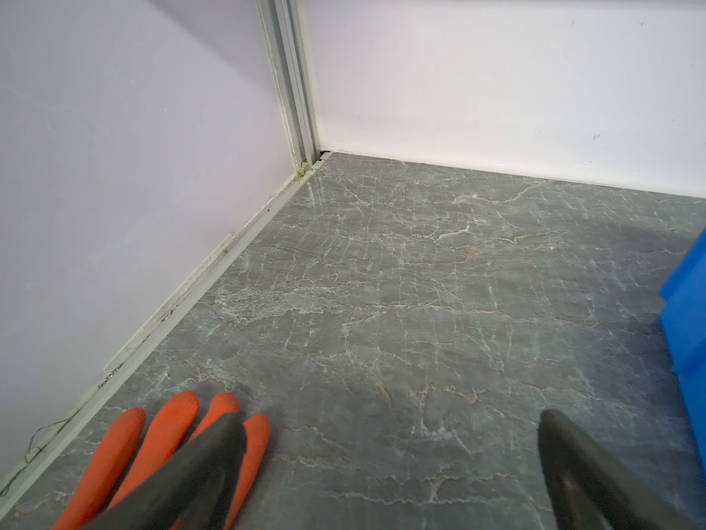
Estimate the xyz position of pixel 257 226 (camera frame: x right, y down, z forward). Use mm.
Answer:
(-103, -40, 343)

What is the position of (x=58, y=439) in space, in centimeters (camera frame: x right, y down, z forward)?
(-21.9, 12.3, 25.3)

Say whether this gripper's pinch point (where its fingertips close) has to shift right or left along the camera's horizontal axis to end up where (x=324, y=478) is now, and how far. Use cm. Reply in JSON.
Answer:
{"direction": "left", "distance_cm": 2.5}

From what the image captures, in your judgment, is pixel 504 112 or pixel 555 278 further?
pixel 504 112

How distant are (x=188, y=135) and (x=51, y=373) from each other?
0.22m

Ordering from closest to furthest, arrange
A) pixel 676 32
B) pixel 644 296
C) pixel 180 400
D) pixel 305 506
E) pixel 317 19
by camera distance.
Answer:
1. pixel 305 506
2. pixel 180 400
3. pixel 644 296
4. pixel 676 32
5. pixel 317 19

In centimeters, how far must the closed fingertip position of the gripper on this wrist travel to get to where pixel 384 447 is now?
9.8

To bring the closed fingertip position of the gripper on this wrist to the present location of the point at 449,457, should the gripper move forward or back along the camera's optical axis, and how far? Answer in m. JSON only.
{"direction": "forward", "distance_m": 0.074}

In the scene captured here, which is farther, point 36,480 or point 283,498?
point 36,480

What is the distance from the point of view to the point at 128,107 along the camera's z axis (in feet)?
0.88

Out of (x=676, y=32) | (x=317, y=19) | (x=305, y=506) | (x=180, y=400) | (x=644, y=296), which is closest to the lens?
(x=305, y=506)

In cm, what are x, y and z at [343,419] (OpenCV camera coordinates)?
(-0.4, 9.1, 19.2)

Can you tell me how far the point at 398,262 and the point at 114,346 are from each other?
0.27 meters

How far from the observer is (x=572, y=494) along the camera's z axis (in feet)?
0.24

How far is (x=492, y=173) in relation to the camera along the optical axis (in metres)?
0.37

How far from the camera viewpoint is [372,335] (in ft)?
0.75

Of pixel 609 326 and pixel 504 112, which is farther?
pixel 504 112

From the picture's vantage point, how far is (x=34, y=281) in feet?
0.78

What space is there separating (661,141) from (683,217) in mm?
97

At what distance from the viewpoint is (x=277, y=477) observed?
17.6 cm

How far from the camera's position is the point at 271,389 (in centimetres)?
21.2

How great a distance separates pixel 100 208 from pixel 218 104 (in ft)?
0.51

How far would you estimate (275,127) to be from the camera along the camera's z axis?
430 mm

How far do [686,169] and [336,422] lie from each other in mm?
474

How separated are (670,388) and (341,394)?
0.21 m

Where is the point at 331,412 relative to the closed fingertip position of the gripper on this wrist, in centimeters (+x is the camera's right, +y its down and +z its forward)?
(-2.2, 3.9, 10.1)

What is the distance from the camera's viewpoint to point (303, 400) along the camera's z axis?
0.20 m
